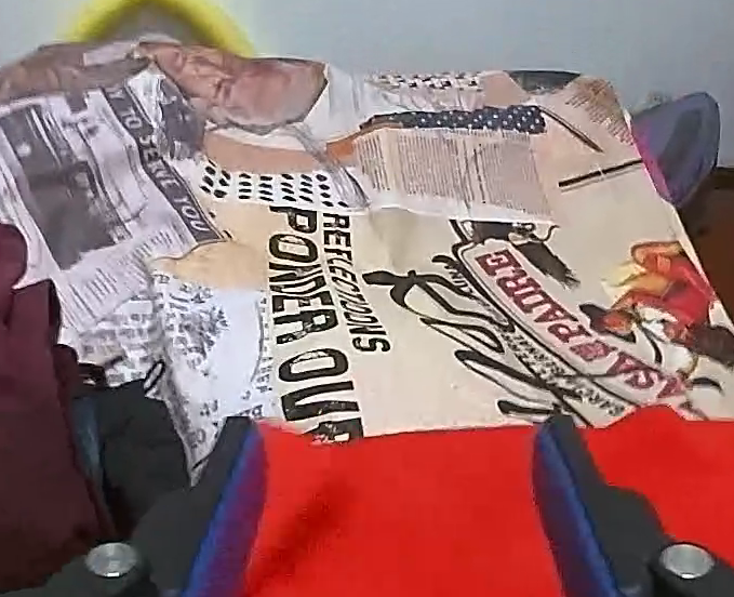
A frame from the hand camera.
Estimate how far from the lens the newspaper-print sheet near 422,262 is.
54.3 centimeters

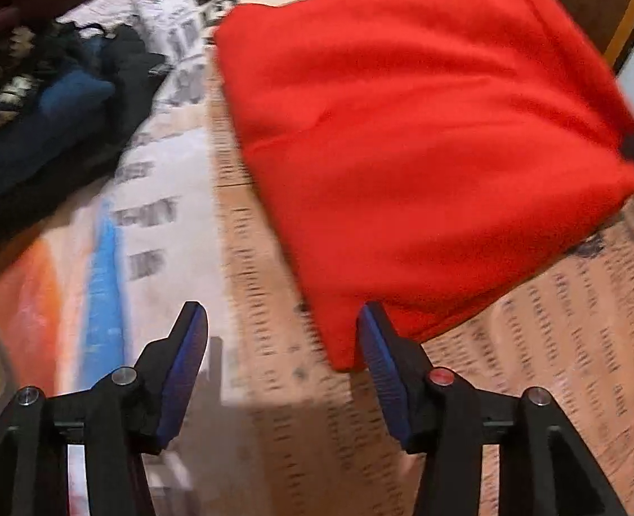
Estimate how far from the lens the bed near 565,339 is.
13.7 centimeters

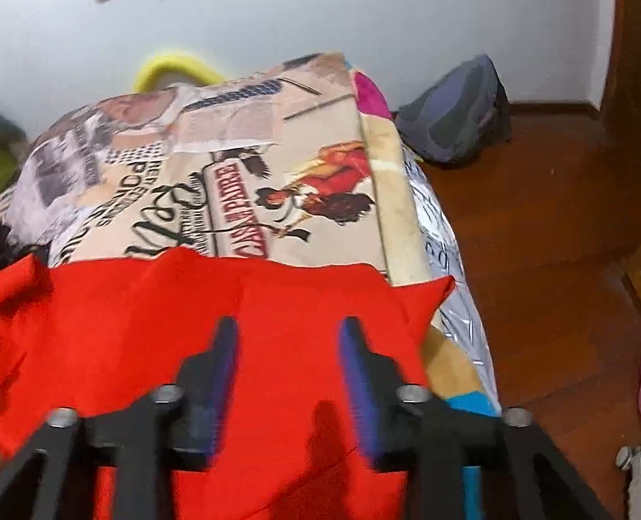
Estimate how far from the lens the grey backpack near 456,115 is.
111.2 centimeters

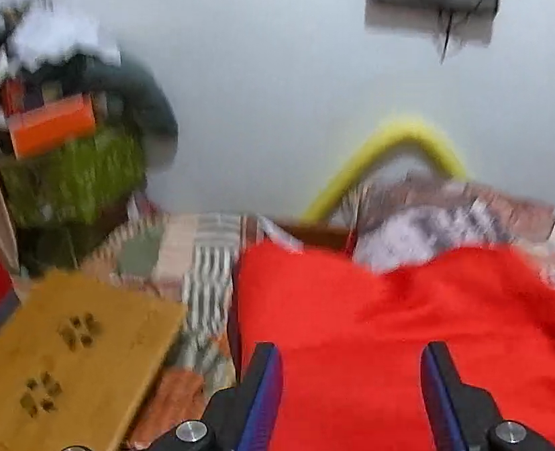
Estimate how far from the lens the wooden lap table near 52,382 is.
51.9 centimeters

